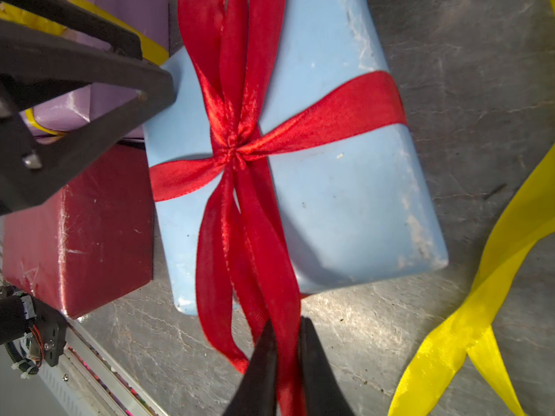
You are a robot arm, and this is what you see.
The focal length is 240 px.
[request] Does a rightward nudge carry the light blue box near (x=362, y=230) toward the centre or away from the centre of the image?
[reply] away from the centre
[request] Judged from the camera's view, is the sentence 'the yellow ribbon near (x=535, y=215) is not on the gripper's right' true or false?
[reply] false
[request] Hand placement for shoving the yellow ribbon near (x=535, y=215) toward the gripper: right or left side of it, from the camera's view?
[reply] right
